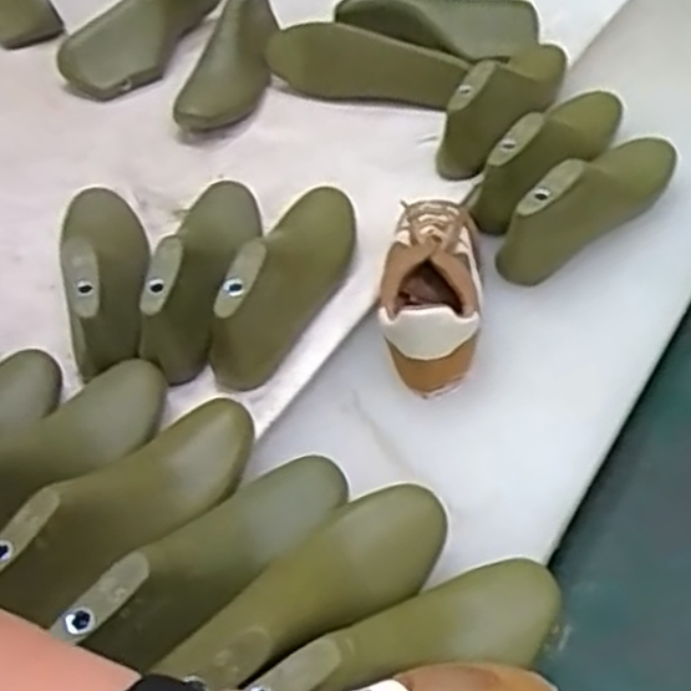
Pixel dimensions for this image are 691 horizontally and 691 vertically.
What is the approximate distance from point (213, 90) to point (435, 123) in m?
0.261

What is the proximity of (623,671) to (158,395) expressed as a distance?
0.397 m

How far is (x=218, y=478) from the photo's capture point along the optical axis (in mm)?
716

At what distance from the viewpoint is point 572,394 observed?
30.38 inches

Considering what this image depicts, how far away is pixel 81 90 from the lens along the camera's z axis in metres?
1.100

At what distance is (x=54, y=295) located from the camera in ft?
2.885

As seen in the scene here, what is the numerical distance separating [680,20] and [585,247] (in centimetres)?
50.3

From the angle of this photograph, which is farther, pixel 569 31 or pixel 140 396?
pixel 569 31

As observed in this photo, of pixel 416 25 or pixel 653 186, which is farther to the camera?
pixel 416 25

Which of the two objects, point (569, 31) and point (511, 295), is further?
point (569, 31)

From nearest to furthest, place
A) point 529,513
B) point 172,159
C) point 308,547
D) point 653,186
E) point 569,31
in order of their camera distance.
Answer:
point 308,547 < point 529,513 < point 653,186 < point 172,159 < point 569,31

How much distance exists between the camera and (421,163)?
3.280 feet

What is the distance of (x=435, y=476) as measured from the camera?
0.726 metres

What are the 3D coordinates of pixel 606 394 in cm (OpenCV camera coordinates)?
(21.7, 4.0, 78.7)

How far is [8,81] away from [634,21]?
0.775 meters

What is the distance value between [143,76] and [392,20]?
291 millimetres

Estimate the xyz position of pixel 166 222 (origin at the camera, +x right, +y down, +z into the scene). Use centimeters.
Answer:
(-17.5, -12.0, 93.6)

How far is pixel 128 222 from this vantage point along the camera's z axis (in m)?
0.921

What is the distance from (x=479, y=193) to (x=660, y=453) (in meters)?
0.305

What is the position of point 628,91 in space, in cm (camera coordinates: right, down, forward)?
(31.2, -28.0, 105.7)

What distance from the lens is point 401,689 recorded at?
52.2cm

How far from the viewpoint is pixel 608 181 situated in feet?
2.842

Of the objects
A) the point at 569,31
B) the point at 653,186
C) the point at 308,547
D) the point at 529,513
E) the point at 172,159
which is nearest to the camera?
the point at 308,547
